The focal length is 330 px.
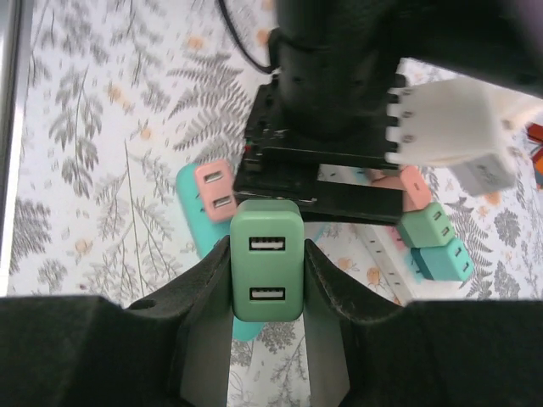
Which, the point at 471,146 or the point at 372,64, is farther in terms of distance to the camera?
the point at 471,146

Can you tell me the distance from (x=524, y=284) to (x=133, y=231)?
0.545m

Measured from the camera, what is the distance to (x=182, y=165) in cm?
30.1

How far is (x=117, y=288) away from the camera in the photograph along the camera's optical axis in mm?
260

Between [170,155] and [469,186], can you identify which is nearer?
[469,186]

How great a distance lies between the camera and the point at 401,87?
202 mm

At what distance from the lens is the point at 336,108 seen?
166 millimetres

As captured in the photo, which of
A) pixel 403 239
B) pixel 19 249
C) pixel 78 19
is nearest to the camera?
pixel 19 249

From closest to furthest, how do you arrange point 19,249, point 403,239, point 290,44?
point 290,44
point 19,249
point 403,239

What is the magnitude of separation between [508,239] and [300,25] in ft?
1.678

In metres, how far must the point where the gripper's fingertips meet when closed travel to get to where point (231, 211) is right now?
0.084

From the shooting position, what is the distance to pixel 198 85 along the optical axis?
32.2cm

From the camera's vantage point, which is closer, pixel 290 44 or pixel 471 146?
pixel 290 44

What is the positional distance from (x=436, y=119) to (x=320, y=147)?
2.63 inches

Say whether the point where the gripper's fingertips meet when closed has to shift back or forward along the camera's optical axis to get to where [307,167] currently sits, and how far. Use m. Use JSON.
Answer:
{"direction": "forward", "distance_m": 0.050}

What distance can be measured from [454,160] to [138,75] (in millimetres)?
265

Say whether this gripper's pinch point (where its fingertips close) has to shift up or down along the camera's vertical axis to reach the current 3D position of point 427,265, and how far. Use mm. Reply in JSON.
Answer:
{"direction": "down", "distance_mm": 48}

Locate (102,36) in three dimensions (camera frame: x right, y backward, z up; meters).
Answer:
(-0.150, -0.290, 0.145)

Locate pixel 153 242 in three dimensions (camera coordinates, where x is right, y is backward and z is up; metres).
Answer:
(-0.100, -0.279, -0.033)

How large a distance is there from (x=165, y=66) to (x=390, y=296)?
33.7 cm

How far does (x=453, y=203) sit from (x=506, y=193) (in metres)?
0.128

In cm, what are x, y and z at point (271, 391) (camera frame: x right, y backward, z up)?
(-0.1, -28.8, -16.4)

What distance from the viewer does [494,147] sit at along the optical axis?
0.171m

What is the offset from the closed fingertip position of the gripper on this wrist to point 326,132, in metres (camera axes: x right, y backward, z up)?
(0.030, -0.031, 0.057)

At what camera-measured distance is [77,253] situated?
0.253m

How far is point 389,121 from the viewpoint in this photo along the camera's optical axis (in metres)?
0.189

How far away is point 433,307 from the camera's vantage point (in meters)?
0.034
